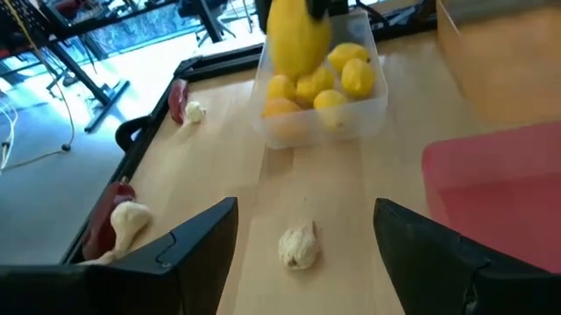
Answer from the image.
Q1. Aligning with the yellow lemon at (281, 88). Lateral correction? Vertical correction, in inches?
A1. 0.5 to the left; 0.3 up

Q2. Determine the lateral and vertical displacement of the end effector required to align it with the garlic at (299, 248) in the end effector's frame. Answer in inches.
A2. 0.2 to the right; 4.6 down

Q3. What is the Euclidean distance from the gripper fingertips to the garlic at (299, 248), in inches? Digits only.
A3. 6.9

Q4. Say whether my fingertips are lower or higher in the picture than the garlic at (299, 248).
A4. higher

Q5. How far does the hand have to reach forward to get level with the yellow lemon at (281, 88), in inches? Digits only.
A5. 14.3

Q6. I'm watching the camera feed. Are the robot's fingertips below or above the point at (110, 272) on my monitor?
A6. above

